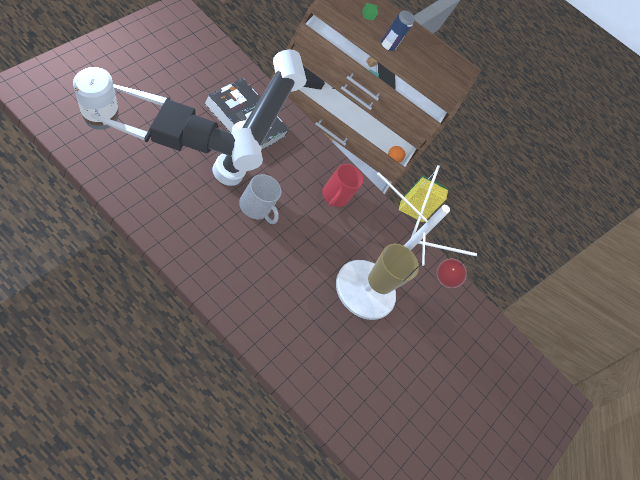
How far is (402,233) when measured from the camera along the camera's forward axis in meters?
2.176

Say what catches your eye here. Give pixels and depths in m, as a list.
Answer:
- sponge [419, 196]: 1.992 m
- jar [96, 96]: 1.642 m

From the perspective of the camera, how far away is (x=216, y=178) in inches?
79.35

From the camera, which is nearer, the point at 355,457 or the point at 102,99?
the point at 102,99

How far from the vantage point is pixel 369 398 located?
1.887 meters

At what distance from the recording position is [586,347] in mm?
2602

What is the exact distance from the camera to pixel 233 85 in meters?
2.149

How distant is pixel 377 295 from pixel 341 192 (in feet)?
0.871

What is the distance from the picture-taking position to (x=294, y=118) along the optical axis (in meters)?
2.225

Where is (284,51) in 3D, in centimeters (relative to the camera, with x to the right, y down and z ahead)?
(-7.3, -38.8, 173.6)

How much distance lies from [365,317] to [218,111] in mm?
630

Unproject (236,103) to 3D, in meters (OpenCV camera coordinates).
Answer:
(-0.210, -0.343, 2.122)

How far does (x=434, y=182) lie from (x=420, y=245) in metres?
0.243

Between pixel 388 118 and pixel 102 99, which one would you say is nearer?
pixel 102 99

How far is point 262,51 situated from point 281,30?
0.181 m

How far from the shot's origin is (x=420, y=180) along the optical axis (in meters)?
1.985

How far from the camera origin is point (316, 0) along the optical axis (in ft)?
9.911
